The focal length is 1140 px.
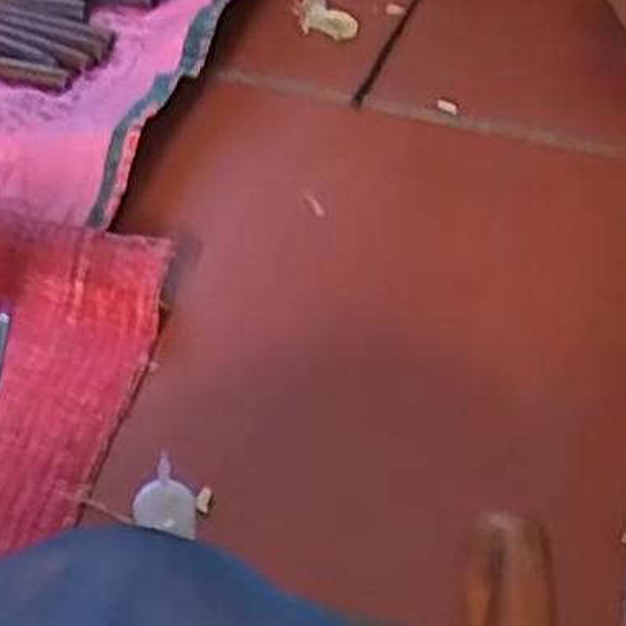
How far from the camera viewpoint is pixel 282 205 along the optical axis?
926 millimetres

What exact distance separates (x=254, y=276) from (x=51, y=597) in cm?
53.9

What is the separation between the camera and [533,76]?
1.07m

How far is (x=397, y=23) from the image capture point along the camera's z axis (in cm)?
109.7

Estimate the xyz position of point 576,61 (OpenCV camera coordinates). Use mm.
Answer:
(243, -233, 1065)

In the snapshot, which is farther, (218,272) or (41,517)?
(218,272)

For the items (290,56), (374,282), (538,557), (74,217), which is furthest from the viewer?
(290,56)

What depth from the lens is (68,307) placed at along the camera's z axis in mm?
811

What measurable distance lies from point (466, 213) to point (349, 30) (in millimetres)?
236

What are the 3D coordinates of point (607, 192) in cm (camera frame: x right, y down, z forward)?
(25.0, -10.3, 98.5)

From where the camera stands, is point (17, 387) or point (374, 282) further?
point (374, 282)

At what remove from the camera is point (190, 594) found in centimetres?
38.1

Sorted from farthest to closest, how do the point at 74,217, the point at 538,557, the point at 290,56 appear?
the point at 290,56, the point at 74,217, the point at 538,557

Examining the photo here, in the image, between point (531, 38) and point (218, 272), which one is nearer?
point (218, 272)

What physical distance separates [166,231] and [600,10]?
1.575ft

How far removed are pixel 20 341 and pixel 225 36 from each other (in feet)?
1.17

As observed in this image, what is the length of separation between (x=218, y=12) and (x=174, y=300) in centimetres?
29.6

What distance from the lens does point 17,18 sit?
3.439 feet

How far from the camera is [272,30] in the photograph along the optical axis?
3.489 ft

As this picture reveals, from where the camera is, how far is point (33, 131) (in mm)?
915

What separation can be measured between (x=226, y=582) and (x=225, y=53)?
67.9 centimetres

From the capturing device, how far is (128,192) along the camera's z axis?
87.1cm

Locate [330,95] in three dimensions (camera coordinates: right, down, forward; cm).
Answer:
(1.5, -19.9, 103.9)
